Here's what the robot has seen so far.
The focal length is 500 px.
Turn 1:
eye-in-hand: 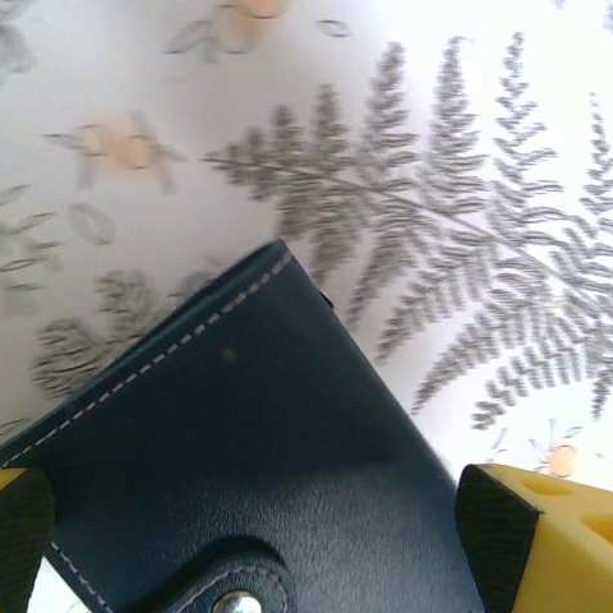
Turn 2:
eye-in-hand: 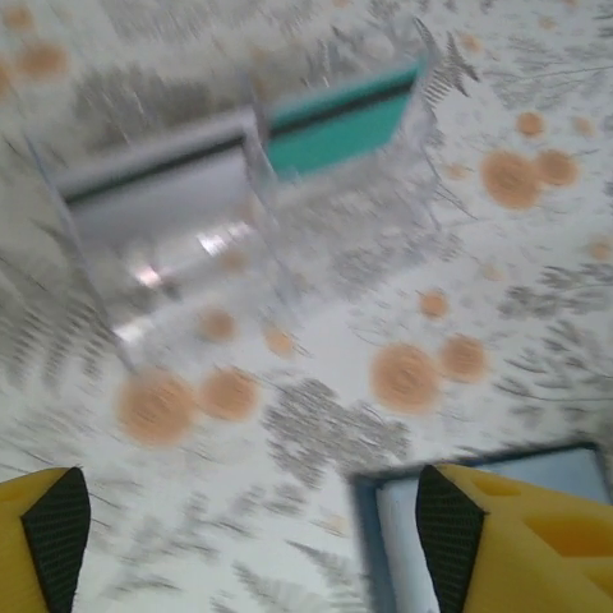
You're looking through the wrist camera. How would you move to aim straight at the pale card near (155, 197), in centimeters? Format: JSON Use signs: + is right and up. {"right_cm": -4.1, "up_cm": 1.9}
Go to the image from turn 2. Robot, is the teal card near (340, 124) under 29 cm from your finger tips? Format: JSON {"result": true}
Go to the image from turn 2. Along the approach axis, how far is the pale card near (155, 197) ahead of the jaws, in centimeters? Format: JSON {"result_cm": 15.0}
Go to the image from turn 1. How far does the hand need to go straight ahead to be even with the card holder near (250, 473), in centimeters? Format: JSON {"result_cm": 0.7}
